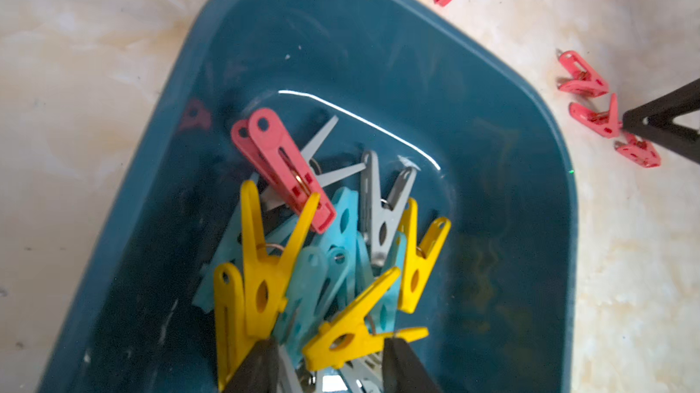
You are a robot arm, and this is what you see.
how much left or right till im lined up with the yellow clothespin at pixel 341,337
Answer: Right 0.2 inches.
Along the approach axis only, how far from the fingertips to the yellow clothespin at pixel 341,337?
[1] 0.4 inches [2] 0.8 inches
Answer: [2] 0.8 inches
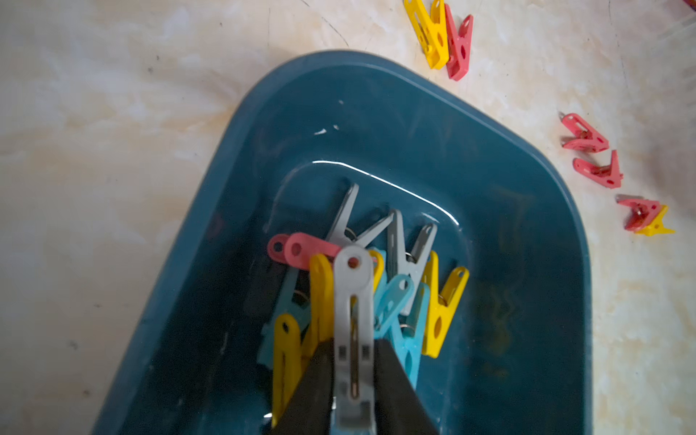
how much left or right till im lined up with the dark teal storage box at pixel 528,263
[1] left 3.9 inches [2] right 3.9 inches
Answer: [2] right 3.9 inches
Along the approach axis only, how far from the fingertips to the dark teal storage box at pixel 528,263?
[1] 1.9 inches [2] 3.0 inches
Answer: [1] 1.9 inches
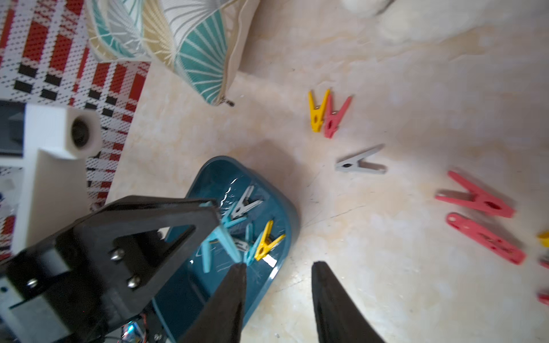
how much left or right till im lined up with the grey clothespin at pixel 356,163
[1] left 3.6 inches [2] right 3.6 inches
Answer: [2] right 3.6 inches
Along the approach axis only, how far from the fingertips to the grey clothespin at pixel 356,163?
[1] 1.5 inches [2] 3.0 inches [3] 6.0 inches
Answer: [3] 6.0 inches
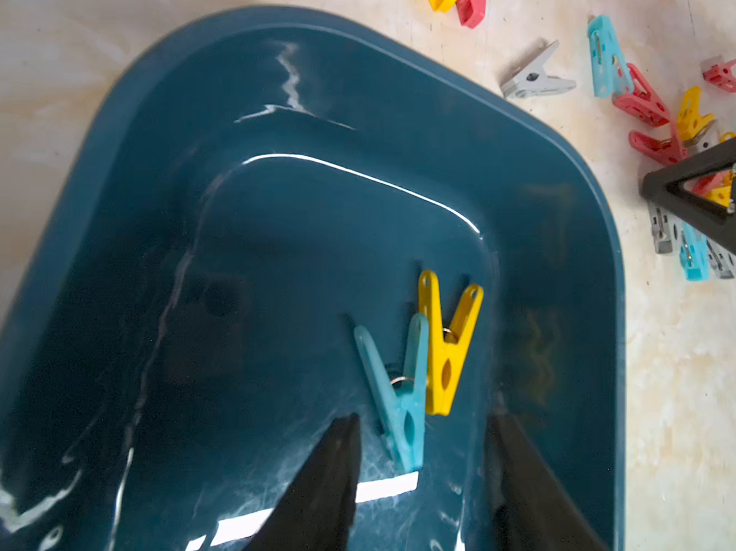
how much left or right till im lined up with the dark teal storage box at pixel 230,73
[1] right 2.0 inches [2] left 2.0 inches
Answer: [2] left 2.0 inches
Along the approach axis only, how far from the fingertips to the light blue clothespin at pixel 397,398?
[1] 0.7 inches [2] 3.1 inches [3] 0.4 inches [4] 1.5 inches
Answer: [4] 1.5 inches
